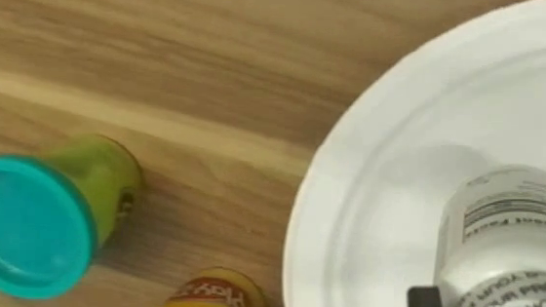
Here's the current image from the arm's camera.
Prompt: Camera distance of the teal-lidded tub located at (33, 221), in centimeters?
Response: ~25.5 cm.

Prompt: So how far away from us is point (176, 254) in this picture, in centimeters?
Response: ~30.4 cm.

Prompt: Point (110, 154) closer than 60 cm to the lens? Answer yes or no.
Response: Yes.

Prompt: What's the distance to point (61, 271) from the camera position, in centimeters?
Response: ~25.7 cm.

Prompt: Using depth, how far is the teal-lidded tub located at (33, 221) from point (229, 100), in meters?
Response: ~0.080 m.

